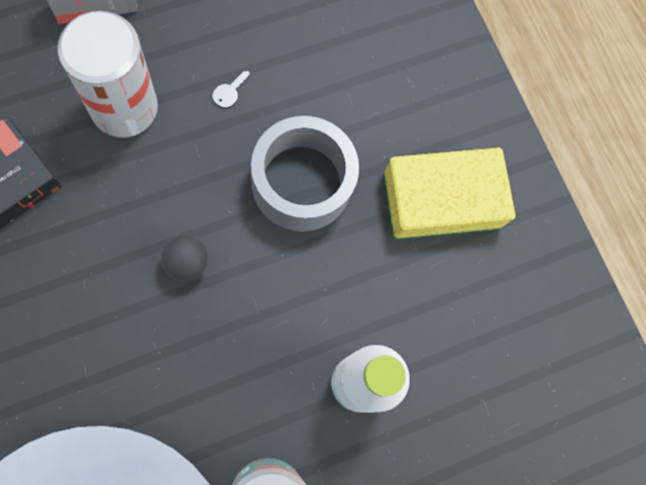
How far apart, point to point, are the key at x=228, y=92 and the bottle at x=370, y=380? Round it. Around 34 cm, point to point.
What's farther from the viewpoint: the key at x=228, y=92 or the bottle at x=370, y=380? That's the key.
For this image, is the point at x=134, y=77 less than 30 cm away from the camera? True or false? false
How far does the camera sit from the point at x=535, y=175? Round it. I'd say 70 cm.
What distance is the point at x=642, y=219 from the camera at? Round it. Its depth is about 139 cm.
Not the pixel distance, the real one: how far is the point at x=310, y=215 from the point at x=535, y=175? Round it. The distance is about 24 cm.
